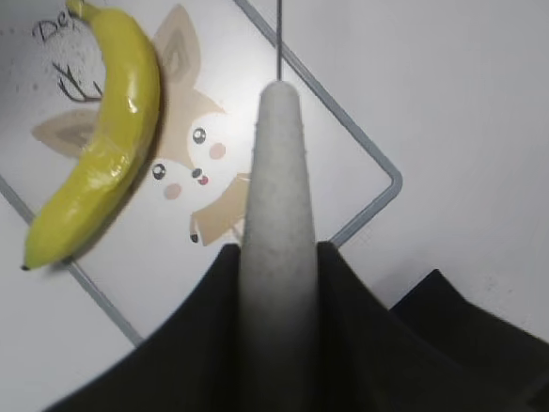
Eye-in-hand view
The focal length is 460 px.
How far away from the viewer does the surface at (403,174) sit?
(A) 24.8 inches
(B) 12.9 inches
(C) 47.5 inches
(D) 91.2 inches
(B)
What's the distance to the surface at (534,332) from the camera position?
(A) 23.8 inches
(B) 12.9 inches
(B)
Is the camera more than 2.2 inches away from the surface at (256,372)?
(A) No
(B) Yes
(B)
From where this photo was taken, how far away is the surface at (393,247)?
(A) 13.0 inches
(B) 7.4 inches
(A)
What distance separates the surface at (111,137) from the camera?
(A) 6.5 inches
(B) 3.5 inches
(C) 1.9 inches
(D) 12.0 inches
(D)
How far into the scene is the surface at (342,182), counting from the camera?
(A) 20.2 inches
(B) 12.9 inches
(B)
